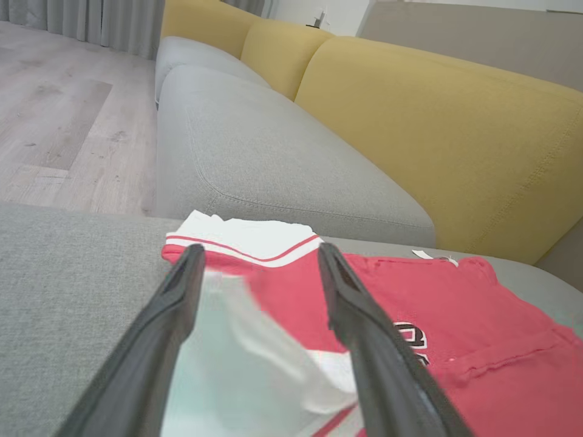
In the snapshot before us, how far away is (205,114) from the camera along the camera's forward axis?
0.684 metres

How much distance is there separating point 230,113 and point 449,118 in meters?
0.526

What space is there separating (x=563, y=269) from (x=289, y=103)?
0.974m

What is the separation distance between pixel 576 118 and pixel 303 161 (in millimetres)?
502

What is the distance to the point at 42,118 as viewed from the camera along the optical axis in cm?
109.9

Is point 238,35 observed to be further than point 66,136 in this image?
Yes

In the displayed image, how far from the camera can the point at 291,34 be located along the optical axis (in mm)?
1603

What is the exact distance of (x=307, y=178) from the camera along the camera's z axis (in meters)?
0.541

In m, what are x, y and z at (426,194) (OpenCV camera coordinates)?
(0.330, -0.058, 0.768)

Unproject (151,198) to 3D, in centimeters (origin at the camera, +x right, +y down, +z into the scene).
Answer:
(-45.1, -6.5, 92.0)

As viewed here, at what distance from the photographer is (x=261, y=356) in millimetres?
178

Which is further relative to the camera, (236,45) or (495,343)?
(236,45)

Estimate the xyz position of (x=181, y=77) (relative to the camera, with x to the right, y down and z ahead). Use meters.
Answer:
(-0.385, -0.498, 1.024)

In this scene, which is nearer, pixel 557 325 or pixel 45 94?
pixel 557 325

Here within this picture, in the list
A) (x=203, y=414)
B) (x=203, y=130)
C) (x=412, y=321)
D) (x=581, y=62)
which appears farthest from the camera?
(x=581, y=62)

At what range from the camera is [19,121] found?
100.9 centimetres

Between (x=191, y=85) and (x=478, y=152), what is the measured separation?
0.791m

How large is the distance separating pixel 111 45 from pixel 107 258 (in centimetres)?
345.1

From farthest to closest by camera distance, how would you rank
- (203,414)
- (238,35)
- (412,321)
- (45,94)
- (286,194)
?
(238,35) > (45,94) > (286,194) > (412,321) > (203,414)

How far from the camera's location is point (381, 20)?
1.503 m

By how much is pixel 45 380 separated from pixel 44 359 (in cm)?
1.2

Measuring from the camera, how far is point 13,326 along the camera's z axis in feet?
0.442

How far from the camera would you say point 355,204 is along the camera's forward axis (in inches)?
21.90
